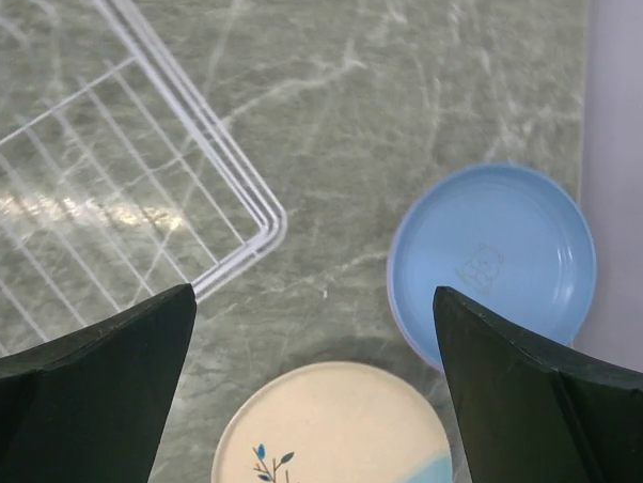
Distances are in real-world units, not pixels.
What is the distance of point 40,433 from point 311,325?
0.332m

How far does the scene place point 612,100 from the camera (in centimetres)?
43.5

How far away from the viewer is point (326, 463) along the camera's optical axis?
364 millimetres

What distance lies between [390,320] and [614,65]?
0.361 metres

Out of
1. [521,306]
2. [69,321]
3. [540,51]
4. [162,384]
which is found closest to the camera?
[162,384]

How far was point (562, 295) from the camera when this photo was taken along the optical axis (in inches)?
15.97

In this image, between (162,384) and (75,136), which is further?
(75,136)

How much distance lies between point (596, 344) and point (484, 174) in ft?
0.704

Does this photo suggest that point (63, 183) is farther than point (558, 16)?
No

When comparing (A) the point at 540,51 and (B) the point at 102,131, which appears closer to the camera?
(B) the point at 102,131

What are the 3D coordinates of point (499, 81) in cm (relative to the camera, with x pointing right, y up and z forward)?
(18.4, 16.6, 43.1)

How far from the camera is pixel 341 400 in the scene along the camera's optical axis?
36.5 centimetres

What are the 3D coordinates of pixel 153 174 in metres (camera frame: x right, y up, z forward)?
(-0.155, 0.062, 0.389)

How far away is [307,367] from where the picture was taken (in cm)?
35.6

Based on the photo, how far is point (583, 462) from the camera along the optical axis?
0.206 feet

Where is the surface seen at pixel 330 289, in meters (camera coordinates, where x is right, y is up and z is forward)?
(0.009, -0.045, 0.402)

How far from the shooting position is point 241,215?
0.396m

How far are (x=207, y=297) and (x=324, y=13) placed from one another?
29.9cm

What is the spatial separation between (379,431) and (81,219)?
32.8 cm

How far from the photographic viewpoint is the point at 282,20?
1.340ft

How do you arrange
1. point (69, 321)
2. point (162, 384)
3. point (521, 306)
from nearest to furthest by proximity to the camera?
point (162, 384)
point (69, 321)
point (521, 306)

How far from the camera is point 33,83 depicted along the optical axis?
38.0cm

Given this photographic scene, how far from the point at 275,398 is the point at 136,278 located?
0.165 metres
